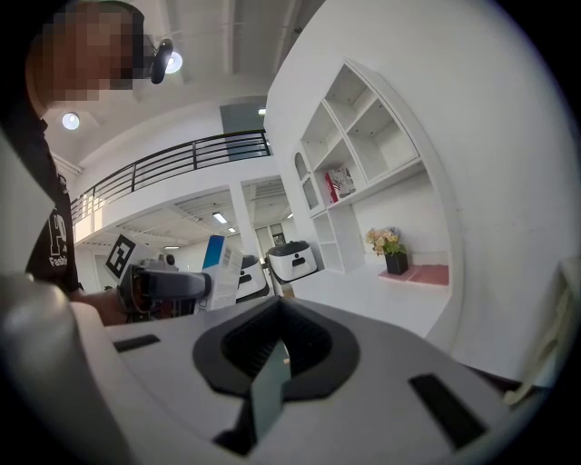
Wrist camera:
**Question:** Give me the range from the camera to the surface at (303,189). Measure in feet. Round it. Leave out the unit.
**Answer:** 4

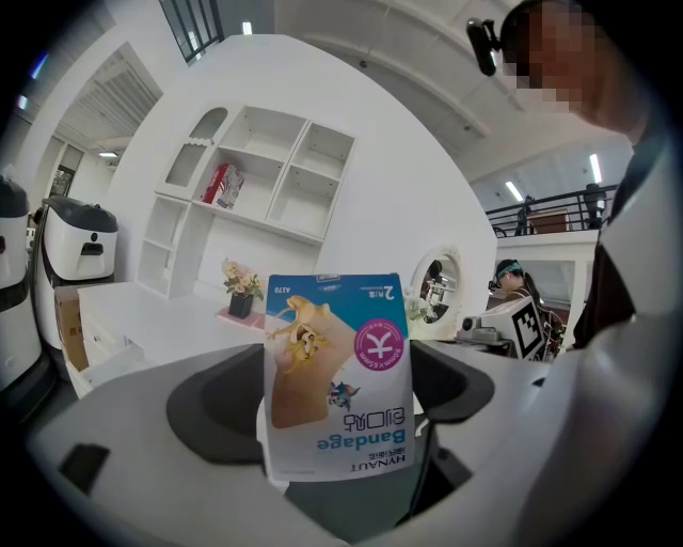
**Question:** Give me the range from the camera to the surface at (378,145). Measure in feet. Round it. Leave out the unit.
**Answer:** 3

